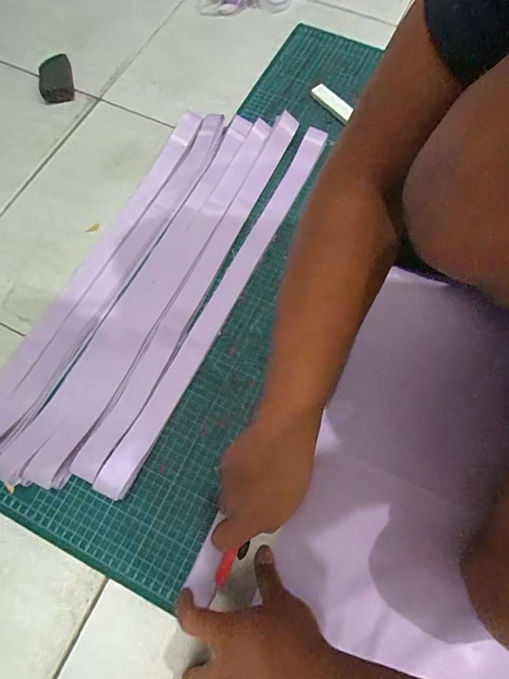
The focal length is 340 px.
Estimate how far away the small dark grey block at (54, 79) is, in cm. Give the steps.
Opposite edges: (57, 54), (57, 104)
True size ≈ 8.4 cm
Size in the image = 104 − 54 = 50 px
Depth = focal length × true size / size in the image = 340 × 8.4 / 50 = 57.1 cm
